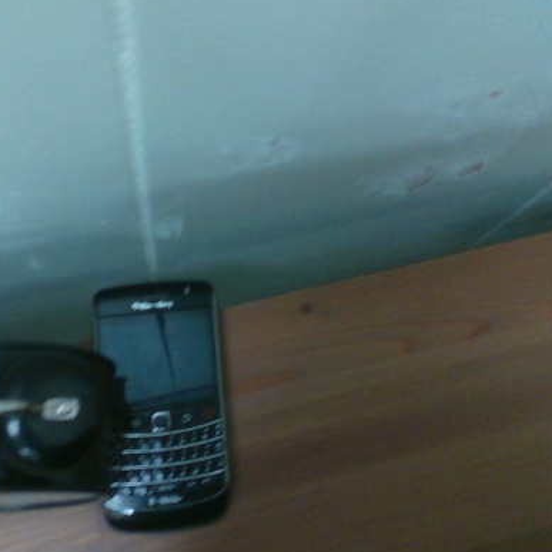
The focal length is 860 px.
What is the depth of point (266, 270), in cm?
49.8
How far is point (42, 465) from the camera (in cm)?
30.5
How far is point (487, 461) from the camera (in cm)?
40.4
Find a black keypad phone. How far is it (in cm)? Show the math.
Position in the image: (161, 401)
Edge pixels: (155, 284), (168, 516)
Apparent size = √((168 − 155)² + (516 − 284)²) = 232 px
Physical size ≈ 10.4 cm
Distance from the camera = focal length × physical size / apparent size = 860 × 10.4 / 232 = 38.6 cm
